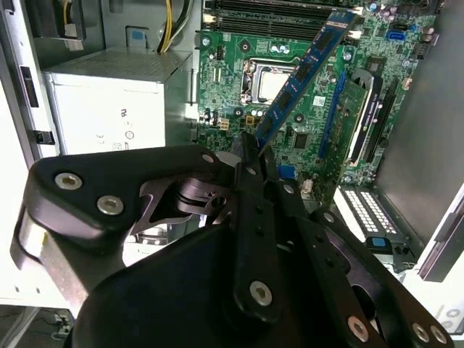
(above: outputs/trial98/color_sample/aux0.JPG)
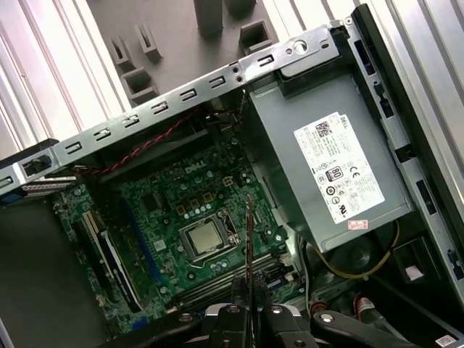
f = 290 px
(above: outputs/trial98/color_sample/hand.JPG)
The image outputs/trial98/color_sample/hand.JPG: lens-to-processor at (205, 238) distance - 35 centimetres.
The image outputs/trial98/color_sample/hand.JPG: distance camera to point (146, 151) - 21 centimetres.
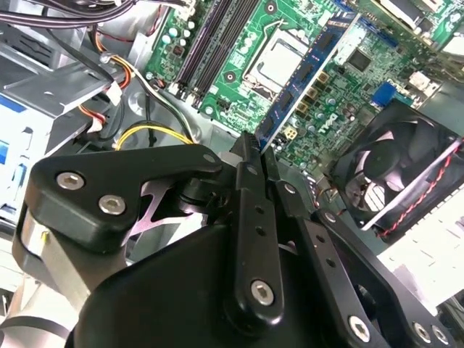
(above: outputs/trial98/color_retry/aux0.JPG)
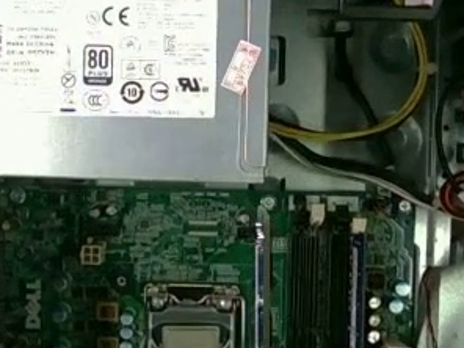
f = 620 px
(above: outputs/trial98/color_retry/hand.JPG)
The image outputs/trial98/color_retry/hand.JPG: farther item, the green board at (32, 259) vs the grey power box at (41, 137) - The green board.
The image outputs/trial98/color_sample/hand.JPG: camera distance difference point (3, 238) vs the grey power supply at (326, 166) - 5 centimetres.
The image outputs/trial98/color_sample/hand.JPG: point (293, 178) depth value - 22 centimetres.
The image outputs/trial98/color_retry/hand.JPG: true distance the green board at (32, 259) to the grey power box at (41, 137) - 16 centimetres.
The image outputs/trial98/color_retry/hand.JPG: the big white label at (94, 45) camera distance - 19 centimetres.
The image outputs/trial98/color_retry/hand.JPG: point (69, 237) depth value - 33 centimetres.
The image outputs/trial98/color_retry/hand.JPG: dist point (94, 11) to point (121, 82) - 2 centimetres.
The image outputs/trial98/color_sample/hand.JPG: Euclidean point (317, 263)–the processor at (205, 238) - 15 centimetres.
